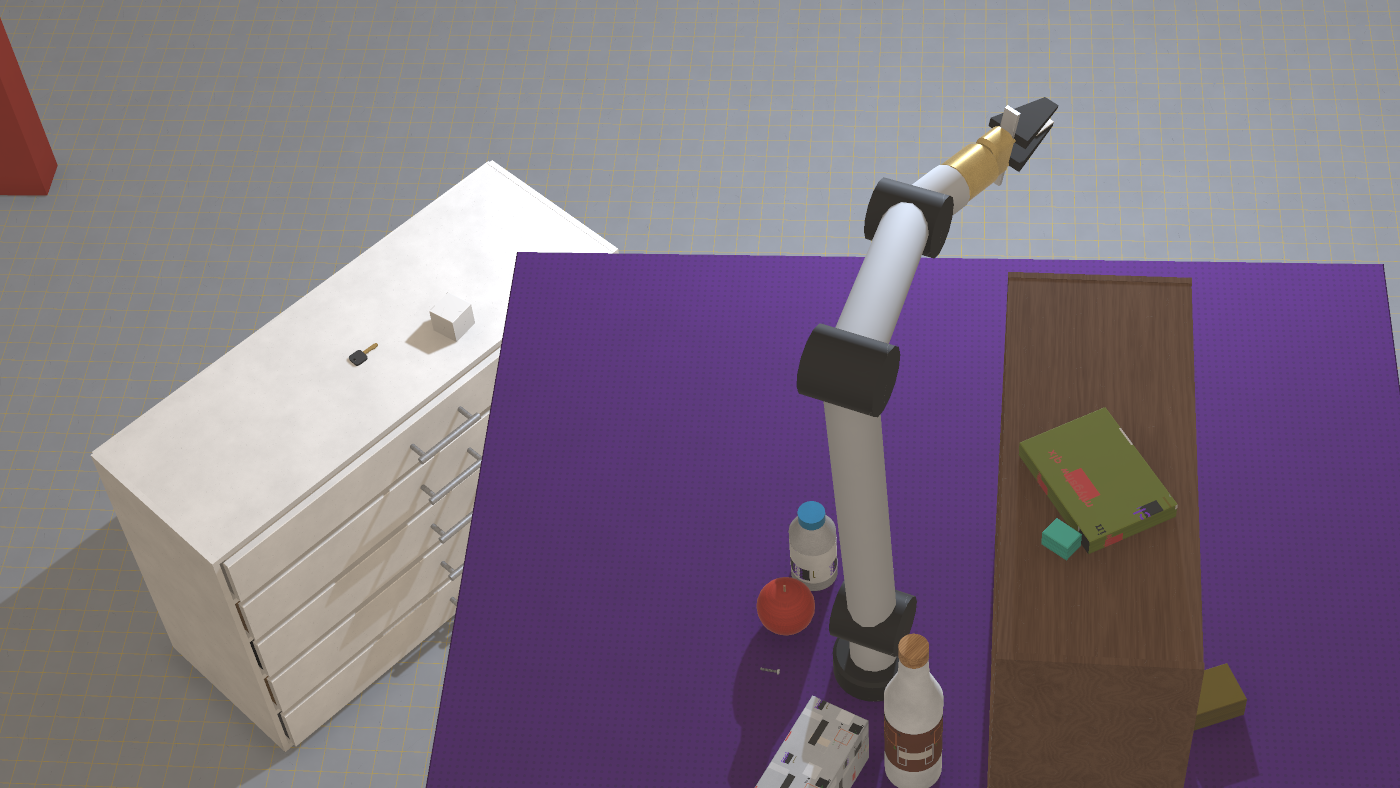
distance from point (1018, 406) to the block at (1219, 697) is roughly 0.48 metres
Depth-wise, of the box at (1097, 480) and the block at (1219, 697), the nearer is the box.
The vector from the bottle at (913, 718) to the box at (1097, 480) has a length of 0.38 metres.
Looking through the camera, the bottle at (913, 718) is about 2.41 metres away.
